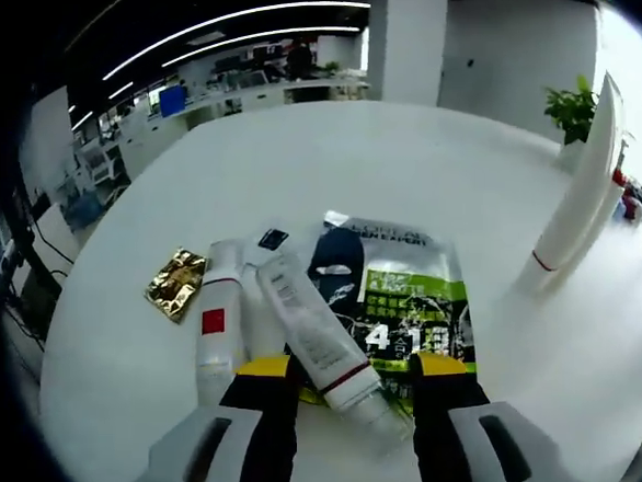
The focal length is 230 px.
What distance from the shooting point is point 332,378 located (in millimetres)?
90

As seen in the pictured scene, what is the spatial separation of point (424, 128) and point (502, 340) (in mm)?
525

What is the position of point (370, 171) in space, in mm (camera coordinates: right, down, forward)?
(64, -93, 293)

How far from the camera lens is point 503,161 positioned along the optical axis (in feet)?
1.17

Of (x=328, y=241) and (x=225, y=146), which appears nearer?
(x=328, y=241)

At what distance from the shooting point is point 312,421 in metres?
0.10

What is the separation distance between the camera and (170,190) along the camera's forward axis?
31.8cm

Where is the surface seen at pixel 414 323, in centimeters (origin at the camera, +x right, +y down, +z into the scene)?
(5.8, 5.2, 13.0)

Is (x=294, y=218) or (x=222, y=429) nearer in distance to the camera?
(x=222, y=429)

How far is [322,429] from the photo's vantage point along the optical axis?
92 millimetres

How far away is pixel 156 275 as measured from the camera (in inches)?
7.16

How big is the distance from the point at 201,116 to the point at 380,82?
2142 millimetres

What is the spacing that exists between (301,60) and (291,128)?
359.1cm

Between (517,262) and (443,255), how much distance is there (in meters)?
0.09

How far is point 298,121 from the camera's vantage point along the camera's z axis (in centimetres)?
54.3

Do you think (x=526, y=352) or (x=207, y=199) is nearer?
(x=526, y=352)

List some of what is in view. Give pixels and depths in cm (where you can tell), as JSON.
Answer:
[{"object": "tall white tube", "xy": [580, 195]}, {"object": "red-collared pump bottle", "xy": [621, 175]}, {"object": "white table", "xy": [435, 184], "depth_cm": 26.6}, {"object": "red square", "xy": [217, 329], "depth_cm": 11.1}, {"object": "gold sachet", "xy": [176, 279], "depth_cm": 17.5}]

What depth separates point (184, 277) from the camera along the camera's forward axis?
0.579ft
